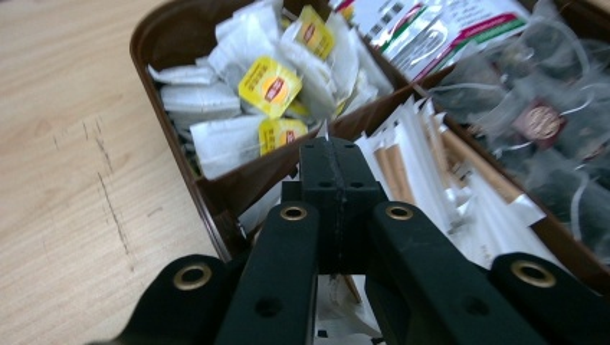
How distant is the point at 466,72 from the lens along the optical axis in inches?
6.65

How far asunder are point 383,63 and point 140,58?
0.138m

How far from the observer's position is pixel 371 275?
0.085 meters

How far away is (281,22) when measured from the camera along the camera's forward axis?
214 millimetres

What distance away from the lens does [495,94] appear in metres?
0.162

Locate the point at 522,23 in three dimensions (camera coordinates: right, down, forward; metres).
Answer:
(0.143, -0.098, 0.203)

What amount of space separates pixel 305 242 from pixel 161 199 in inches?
6.17

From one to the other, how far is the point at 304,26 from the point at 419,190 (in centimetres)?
12.8

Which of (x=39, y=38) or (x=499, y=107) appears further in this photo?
(x=39, y=38)

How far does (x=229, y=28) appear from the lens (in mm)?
199

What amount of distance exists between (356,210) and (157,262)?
0.139 meters

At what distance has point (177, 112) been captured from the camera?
163 millimetres

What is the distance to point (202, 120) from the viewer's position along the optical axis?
0.555 feet

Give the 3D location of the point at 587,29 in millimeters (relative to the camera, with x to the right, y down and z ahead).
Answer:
(171, -87, 188)

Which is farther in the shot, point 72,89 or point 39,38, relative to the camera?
point 39,38

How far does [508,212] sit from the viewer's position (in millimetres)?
131

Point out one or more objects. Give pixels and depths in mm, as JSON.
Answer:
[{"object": "stick sachets", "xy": [420, 178], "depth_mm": 146}, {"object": "tea bags", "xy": [269, 86], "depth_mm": 181}, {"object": "brown box", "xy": [215, 194], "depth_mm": 145}]

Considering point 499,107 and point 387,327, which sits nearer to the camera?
point 387,327
